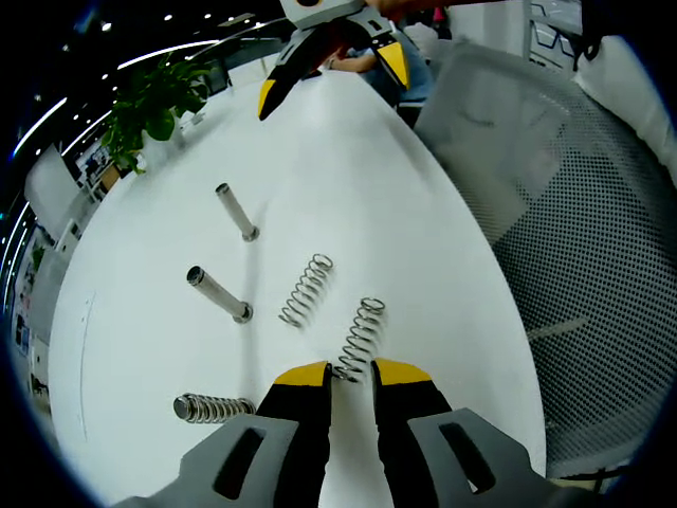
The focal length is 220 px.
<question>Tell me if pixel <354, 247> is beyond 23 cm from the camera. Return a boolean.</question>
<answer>false</answer>
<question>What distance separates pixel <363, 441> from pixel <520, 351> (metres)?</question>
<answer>They're about 0.116 m apart.</answer>
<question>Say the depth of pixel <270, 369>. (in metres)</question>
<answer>0.126 m.</answer>
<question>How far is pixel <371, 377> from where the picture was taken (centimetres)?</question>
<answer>Somewhere near 11.1 cm.</answer>
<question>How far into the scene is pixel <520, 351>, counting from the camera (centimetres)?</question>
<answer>Approximately 10.7 cm.</answer>
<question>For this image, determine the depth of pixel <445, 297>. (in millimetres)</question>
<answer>It's about 139 mm away.</answer>
